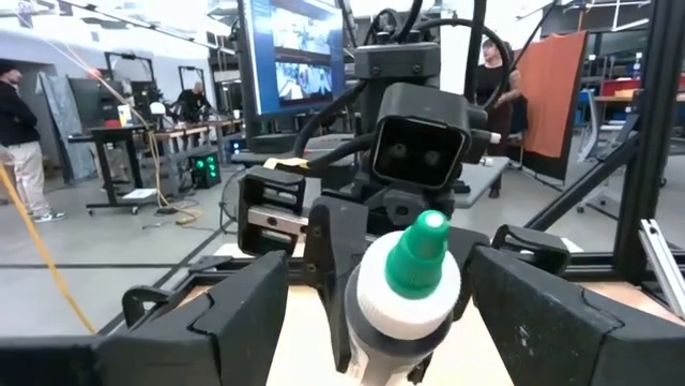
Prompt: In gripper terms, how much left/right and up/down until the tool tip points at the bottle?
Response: 0.8 centimeters right and 0.3 centimeters down

